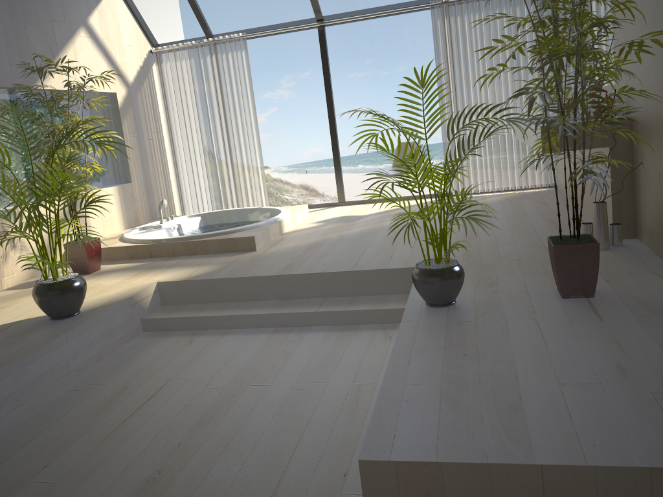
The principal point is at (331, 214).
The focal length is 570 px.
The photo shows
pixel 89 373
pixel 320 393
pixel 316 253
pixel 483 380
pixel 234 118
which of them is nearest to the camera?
pixel 483 380

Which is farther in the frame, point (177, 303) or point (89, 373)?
point (177, 303)

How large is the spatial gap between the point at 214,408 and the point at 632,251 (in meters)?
2.51

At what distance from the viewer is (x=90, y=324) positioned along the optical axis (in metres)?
3.32

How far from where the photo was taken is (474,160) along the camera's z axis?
20.4ft

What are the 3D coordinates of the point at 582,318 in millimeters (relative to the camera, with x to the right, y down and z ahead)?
(1071, 447, 2446)

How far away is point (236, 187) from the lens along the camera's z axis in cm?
688

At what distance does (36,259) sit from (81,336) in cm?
55

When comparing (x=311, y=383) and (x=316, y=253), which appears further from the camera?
(x=316, y=253)

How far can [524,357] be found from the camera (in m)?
2.14

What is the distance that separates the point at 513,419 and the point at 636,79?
2.50 m

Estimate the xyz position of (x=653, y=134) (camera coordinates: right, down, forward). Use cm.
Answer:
(177, -43, 314)

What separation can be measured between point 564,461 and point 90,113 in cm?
543

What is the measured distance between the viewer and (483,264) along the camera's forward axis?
3481mm

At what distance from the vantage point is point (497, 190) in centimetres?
630

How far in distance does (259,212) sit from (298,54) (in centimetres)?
1106

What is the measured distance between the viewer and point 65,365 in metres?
3.10

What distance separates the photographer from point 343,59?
16.4 metres

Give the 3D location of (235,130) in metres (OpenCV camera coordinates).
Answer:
(-1.13, -0.99, 6.79)

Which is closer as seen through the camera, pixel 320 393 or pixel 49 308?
pixel 320 393

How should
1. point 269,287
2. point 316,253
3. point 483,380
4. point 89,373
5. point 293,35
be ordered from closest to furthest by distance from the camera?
point 483,380 → point 89,373 → point 269,287 → point 316,253 → point 293,35

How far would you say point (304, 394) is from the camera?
2.64 m

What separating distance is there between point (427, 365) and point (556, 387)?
473 millimetres
